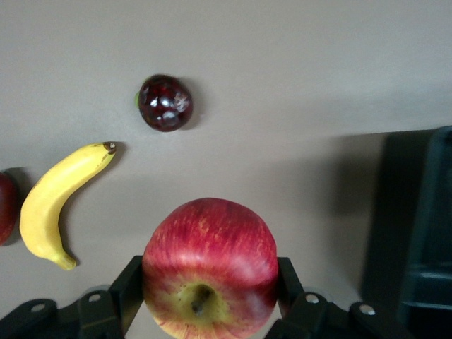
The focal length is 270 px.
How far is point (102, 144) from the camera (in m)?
0.33
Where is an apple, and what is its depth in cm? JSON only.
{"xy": [210, 259], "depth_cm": 11.8}
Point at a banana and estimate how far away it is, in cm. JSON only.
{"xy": [44, 201], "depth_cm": 33.0}
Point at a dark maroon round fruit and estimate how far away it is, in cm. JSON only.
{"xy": [164, 100], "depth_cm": 28.2}
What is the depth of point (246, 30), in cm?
30.8
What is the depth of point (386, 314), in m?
0.10
